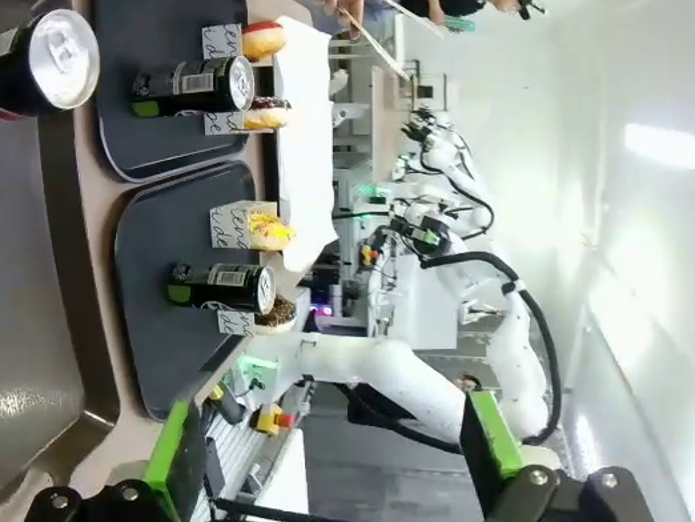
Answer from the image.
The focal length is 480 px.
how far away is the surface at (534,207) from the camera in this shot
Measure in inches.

187.1

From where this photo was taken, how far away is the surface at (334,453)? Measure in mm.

4883

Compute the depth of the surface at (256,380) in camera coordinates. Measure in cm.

107.5

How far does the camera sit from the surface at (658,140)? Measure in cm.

238.1

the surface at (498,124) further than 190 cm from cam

yes

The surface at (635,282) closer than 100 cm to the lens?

no

